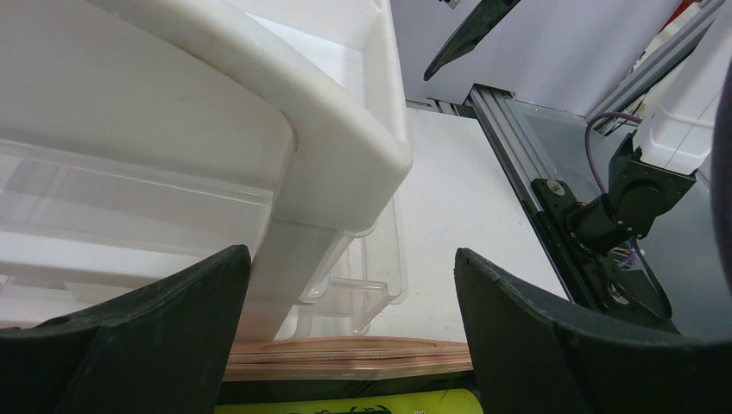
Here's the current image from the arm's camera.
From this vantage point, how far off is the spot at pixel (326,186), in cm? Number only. 11.2
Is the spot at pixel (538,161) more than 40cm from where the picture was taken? yes
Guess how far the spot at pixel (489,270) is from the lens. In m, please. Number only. 0.111
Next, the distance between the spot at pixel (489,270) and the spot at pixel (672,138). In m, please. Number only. 0.386
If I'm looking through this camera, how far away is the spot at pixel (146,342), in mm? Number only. 79
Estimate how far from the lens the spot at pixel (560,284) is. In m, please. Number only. 0.456
